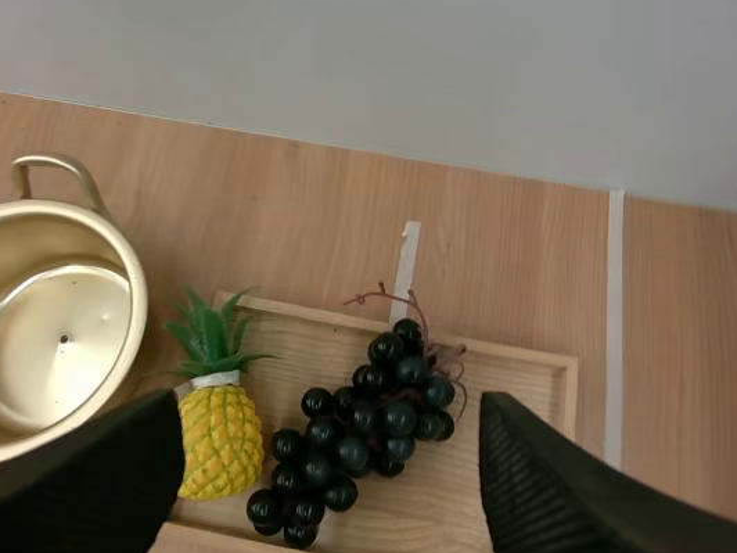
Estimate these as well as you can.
distance from camera to the toy pineapple seen at column 219, row 440 (inches): 12.4
the point at column 243, row 58 z distance from camera (inches): 14.7
distance camera to the point at column 365, row 505 (inches): 13.9
distance from camera to the point at column 130, row 111 (inches): 18.4
more remote of the point at column 517, row 505 and the point at column 667, row 464: point at column 667, row 464
depth to the point at column 187, row 101 (inches): 17.2
